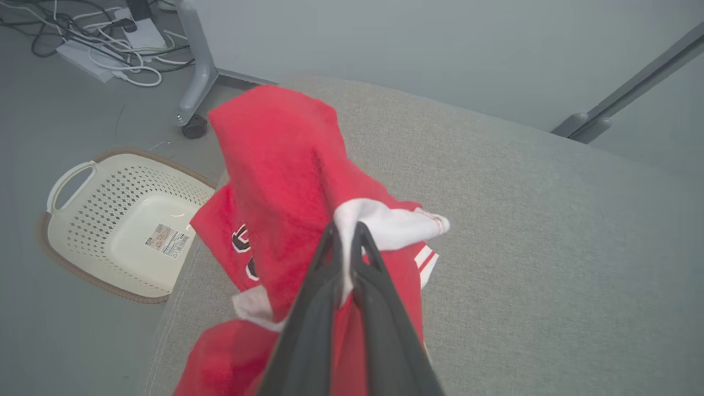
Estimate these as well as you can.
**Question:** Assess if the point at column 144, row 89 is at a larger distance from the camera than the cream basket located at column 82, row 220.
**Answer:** yep

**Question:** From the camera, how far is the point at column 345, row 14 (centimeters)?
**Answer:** 53.1 cm

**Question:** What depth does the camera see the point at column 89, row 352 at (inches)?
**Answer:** 17.8 in

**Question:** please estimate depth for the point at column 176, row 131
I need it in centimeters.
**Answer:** 69.6 cm

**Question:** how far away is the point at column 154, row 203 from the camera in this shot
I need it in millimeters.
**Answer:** 551 mm

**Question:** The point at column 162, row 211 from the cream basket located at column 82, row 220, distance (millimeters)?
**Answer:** 133 mm

